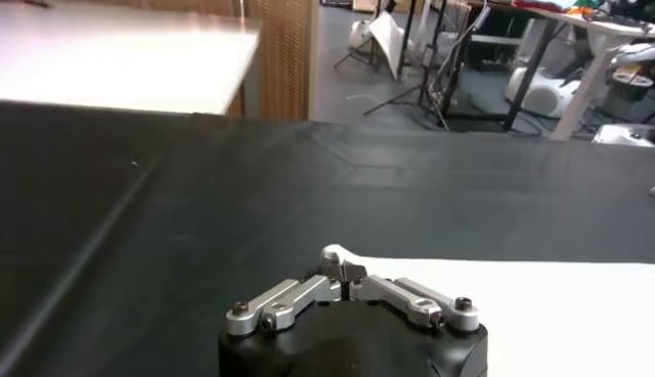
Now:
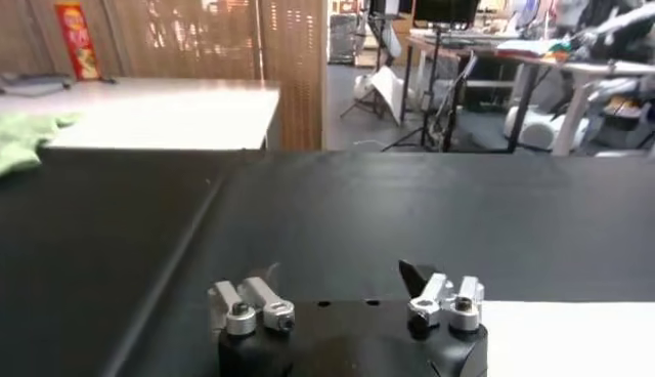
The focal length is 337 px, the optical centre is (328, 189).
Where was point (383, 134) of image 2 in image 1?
[378, 89]
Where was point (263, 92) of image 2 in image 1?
[241, 34]
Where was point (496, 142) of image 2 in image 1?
[497, 106]
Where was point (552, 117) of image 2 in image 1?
[562, 82]
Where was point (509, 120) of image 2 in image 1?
[513, 82]
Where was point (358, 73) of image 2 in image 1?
[356, 18]
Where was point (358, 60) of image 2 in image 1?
[357, 4]
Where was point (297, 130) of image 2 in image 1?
[281, 83]
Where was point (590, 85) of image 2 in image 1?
[616, 49]
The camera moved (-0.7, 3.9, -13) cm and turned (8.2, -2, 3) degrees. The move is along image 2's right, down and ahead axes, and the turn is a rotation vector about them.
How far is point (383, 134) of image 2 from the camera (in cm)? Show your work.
In image 1: (378, 89)
Lens distortion: small
Without the rotation = (378, 89) rotated by (-8.2, 2, -3) degrees = (384, 137)
Parallax in y = 137 - 134 = 3 px, too small to triangulate
Depth: about 297.5 cm
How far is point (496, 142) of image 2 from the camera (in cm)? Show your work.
In image 1: (497, 106)
Lens distortion: small
Without the rotation = (497, 106) rotated by (-8.2, 2, -3) degrees = (504, 146)
Parallax in x = 504 - 496 = 8 px, too small to triangulate
Depth: about 280.9 cm
